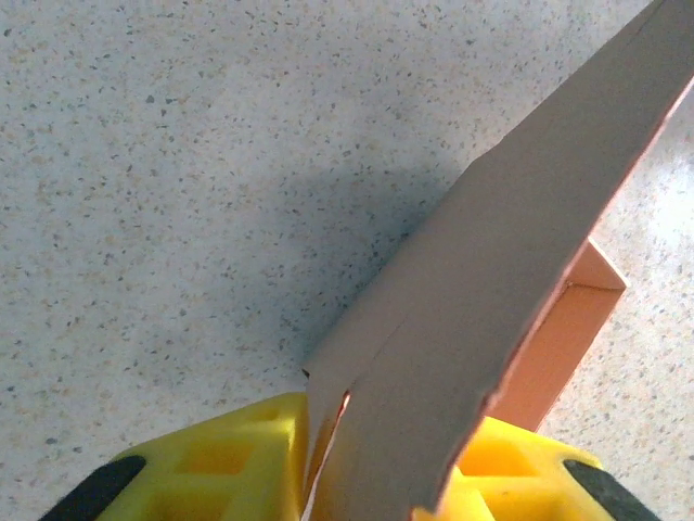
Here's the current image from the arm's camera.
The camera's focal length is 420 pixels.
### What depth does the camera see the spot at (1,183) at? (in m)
0.196 meters

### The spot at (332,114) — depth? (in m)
0.238 meters

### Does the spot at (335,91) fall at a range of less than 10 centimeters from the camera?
No

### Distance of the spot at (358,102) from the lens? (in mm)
243 millimeters

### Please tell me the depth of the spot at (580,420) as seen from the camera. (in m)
0.259 meters

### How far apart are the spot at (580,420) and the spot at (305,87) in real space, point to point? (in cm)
25.9 centimeters

